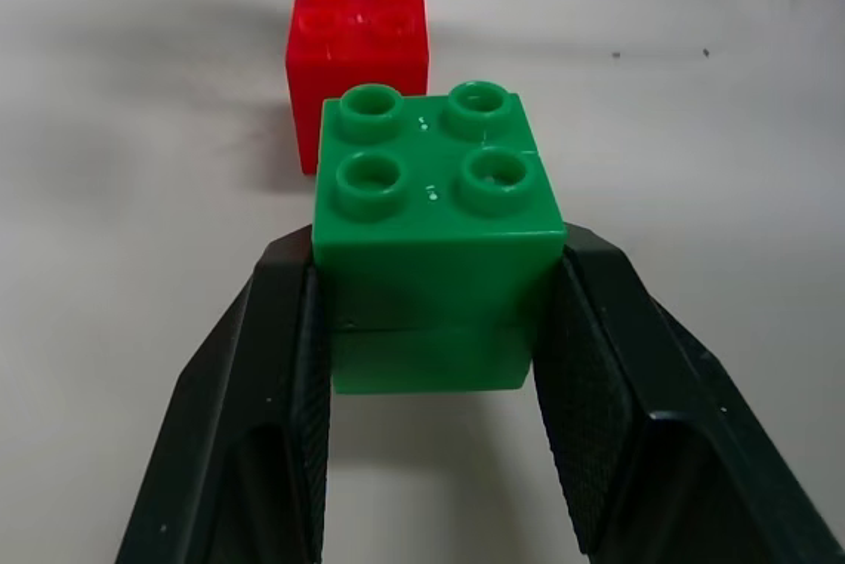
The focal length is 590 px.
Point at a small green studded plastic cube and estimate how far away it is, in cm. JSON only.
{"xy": [438, 230], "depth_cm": 7.4}
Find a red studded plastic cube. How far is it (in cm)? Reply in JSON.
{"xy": [357, 31], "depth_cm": 12.5}
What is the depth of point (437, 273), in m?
0.08
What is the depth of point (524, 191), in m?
0.07
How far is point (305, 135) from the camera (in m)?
0.14
